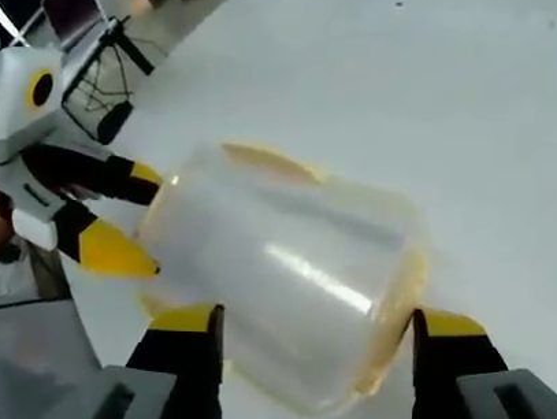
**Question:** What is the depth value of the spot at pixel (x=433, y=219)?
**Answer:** Its depth is about 174 mm.

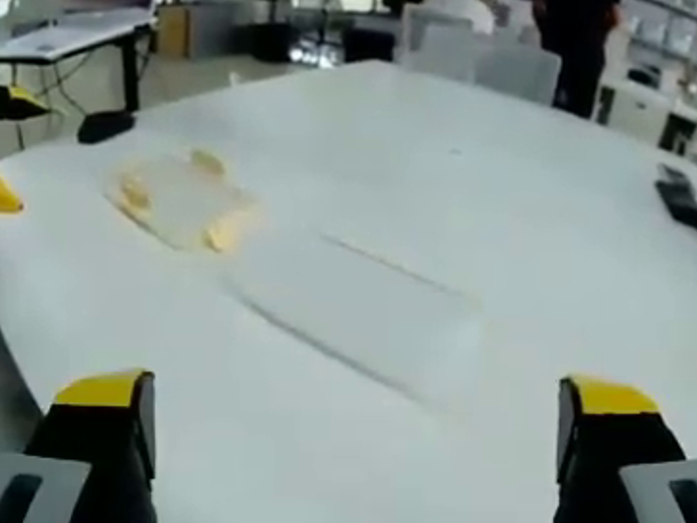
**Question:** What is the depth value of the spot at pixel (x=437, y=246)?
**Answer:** Its depth is about 376 mm.

